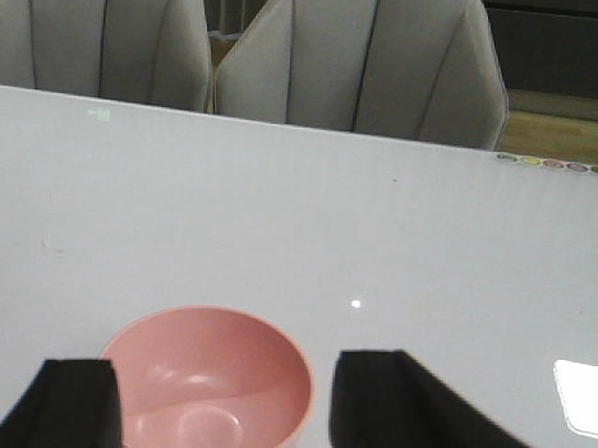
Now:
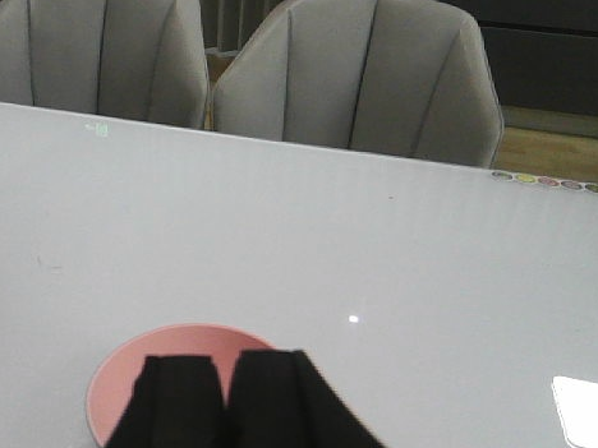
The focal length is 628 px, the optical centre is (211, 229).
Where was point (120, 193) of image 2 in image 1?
[123, 176]
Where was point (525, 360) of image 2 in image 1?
[528, 343]
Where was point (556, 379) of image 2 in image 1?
[558, 363]
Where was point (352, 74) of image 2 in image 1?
[356, 56]
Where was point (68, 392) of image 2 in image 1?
hidden
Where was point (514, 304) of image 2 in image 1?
[517, 287]
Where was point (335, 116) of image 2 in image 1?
[338, 99]
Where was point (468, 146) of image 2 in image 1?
[472, 128]
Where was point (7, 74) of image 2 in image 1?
[8, 57]
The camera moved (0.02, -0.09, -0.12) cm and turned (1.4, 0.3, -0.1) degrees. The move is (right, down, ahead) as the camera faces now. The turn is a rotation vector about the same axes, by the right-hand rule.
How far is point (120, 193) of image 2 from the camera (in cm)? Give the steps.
Same point in image 1: (123, 176)
Lens distortion: small
Without the rotation = (123, 176) rotated by (-1.4, -0.3, 0.1) degrees = (120, 191)
Parallax in y = 191 - 193 = -2 px, too small to triangulate
Depth by eye ≈ 74.1 cm
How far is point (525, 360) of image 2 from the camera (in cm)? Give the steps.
Same point in image 1: (528, 343)
Lens distortion: small
Without the rotation = (528, 343) rotated by (-1.4, -0.3, 0.1) degrees = (525, 359)
Parallax in y = 359 - 360 = -1 px, too small to triangulate
Depth by eye ≈ 51.4 cm
